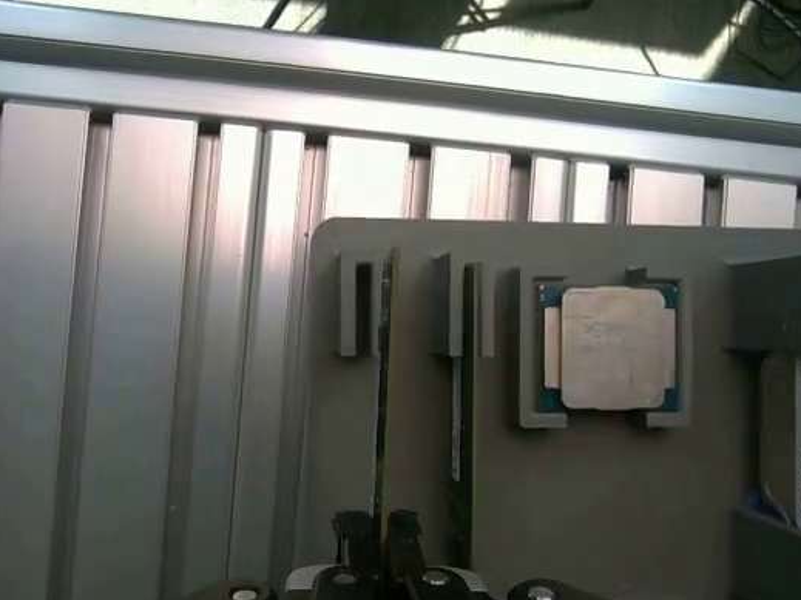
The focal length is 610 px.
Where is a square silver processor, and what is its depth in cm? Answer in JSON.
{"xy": [616, 343], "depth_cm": 21.4}
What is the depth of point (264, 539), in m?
0.22
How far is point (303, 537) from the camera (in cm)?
22.3
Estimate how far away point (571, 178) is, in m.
0.24
